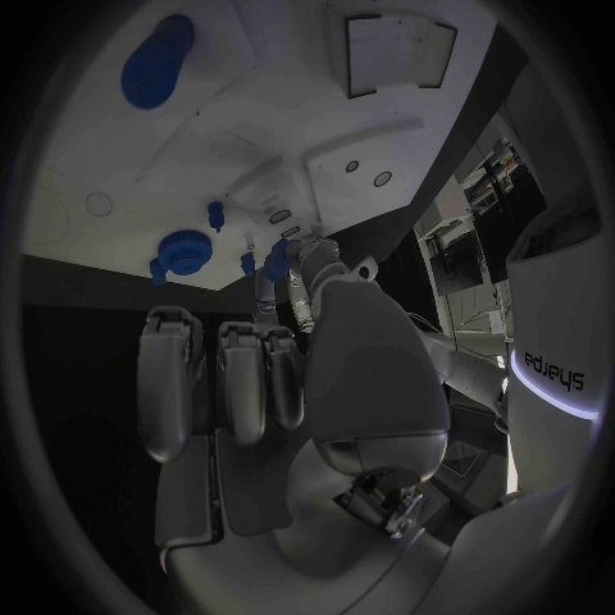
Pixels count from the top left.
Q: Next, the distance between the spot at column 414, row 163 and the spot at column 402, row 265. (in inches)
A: 57.2 inches
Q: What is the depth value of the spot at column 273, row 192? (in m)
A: 0.141 meters
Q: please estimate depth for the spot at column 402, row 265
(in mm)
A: 1369 millimeters
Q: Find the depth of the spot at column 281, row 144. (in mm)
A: 105 millimeters
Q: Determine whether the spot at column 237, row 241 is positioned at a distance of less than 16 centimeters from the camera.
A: No
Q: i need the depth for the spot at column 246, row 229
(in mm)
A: 190 millimeters
